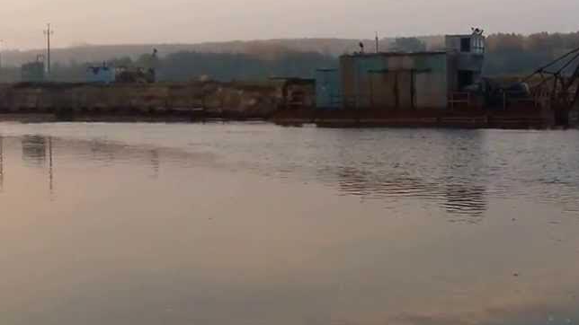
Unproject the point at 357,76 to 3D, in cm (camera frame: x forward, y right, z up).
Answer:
(6792, 560, 707)

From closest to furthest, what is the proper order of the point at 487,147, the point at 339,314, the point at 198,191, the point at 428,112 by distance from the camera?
1. the point at 339,314
2. the point at 198,191
3. the point at 487,147
4. the point at 428,112

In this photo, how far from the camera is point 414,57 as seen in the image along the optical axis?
64.6m

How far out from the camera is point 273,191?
83.5ft

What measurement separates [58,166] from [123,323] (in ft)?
80.4

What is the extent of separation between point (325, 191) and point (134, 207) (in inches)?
245

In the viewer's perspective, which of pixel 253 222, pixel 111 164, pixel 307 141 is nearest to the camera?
pixel 253 222

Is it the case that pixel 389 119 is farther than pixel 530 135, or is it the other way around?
pixel 389 119

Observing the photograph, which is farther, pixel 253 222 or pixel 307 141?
pixel 307 141

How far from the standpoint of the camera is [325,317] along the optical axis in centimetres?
1104

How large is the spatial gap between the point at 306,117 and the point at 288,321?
2407 inches

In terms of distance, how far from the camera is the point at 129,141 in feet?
170

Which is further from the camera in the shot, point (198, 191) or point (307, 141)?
point (307, 141)

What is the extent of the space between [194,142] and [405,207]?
31102mm

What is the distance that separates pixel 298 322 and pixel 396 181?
1743cm

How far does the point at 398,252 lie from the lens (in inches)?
602

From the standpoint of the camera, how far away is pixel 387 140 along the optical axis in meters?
49.7

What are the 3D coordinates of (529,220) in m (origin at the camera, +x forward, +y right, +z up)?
(19.04, 5.62, -1.37)

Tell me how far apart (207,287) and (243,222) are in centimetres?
642

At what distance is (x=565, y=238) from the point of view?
16.6m

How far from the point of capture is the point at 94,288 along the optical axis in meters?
12.7

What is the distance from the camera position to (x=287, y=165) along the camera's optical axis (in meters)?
34.9

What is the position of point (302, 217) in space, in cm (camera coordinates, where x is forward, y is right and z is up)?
(1993, 33, -132)
